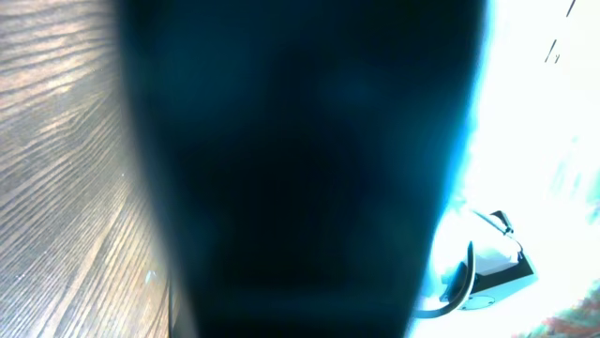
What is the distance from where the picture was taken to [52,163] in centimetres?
19.6

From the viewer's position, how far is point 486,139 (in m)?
0.982

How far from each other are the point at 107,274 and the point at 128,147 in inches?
4.42

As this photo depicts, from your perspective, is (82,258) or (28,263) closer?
(28,263)

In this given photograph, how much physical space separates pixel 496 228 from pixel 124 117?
0.419m

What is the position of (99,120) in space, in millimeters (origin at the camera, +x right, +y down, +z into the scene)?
(-162, -40, 243)

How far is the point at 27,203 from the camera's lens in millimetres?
179

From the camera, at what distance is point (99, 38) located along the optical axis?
242 millimetres

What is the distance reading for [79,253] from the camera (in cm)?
22.0

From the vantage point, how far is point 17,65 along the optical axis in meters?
0.173

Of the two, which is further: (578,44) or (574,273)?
(574,273)

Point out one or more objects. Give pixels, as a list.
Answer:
- phone [300,169]

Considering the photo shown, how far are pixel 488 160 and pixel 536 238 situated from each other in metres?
0.461

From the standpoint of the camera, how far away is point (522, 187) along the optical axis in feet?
3.530

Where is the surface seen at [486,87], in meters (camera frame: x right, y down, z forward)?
(0.541, -0.240, 0.885)

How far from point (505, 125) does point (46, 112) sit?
1.110 metres

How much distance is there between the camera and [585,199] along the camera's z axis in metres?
1.089

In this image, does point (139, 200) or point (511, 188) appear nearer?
point (139, 200)
